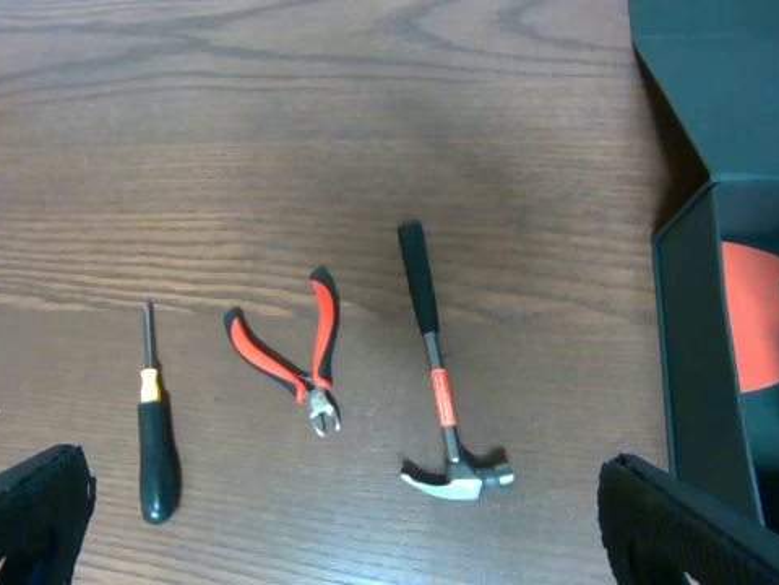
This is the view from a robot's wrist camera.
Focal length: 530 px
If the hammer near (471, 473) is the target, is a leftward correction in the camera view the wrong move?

yes

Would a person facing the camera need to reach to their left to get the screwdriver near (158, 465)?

no

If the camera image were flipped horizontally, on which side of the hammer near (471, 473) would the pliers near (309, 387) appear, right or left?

right

